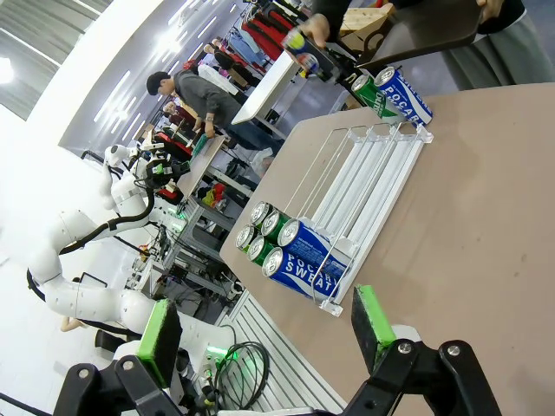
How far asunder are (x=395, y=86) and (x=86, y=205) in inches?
150.64

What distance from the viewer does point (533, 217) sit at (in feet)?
1.00

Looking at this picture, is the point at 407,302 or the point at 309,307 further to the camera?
the point at 309,307

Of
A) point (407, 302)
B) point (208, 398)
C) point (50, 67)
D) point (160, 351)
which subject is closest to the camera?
point (160, 351)

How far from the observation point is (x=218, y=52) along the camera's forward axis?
4294 mm

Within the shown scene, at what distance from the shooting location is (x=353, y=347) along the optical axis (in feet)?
1.48

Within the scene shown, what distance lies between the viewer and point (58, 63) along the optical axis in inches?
115.44

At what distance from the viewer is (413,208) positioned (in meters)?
0.50

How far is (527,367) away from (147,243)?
320.8 centimetres

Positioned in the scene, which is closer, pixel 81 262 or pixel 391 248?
pixel 391 248

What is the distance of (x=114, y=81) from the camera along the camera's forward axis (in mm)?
3685

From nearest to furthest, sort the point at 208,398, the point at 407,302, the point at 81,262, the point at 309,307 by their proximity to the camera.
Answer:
the point at 407,302
the point at 309,307
the point at 208,398
the point at 81,262

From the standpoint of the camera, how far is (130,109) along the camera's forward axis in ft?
13.97

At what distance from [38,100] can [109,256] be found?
239.9cm

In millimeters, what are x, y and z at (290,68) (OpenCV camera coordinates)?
(86, -984, 1956)

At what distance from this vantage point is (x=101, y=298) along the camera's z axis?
798 mm

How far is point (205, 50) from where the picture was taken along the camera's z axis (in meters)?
4.28

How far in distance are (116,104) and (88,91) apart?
75.8 cm

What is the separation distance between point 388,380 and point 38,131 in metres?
4.37

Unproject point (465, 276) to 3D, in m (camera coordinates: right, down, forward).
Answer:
(0.246, 0.081, 0.359)

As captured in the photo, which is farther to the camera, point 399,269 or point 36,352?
point 36,352

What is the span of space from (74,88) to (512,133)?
4286 millimetres

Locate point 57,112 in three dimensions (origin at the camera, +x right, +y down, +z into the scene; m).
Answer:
(-2.759, -1.287, 3.117)
